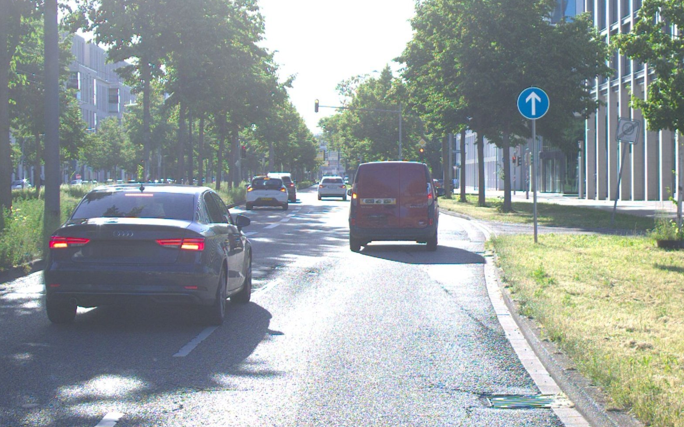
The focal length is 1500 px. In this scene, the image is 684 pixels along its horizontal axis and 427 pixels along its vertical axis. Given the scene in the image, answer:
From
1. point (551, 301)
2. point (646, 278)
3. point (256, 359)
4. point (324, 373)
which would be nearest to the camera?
point (324, 373)

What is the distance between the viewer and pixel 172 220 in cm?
1401

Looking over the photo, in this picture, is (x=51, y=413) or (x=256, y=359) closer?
(x=51, y=413)

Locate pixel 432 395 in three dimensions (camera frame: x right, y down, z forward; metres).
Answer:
(0.64, 1.27, 10.55)

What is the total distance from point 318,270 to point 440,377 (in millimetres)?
11703

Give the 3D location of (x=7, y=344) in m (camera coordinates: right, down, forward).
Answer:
(-2.90, 1.13, 13.10)

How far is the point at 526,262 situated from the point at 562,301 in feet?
20.7

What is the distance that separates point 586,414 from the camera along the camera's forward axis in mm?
9860

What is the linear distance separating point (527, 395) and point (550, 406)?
0.55m

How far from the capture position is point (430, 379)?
11.4 meters

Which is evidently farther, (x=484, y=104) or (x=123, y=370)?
(x=484, y=104)

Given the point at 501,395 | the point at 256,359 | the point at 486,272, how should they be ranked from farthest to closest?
1. the point at 486,272
2. the point at 256,359
3. the point at 501,395

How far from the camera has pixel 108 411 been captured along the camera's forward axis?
963 centimetres

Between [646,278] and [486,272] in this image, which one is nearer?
[646,278]

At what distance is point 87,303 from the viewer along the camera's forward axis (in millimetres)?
13586

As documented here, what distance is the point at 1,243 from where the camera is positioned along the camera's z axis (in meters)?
20.5

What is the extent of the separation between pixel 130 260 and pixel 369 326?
8.67 ft

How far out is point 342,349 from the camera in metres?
13.2

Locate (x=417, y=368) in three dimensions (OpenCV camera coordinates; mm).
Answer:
(599, 1224, 11971)

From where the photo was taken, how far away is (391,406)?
32.9 ft

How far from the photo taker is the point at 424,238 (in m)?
29.3

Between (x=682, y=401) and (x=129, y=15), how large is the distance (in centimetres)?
3698

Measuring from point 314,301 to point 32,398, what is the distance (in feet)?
25.4
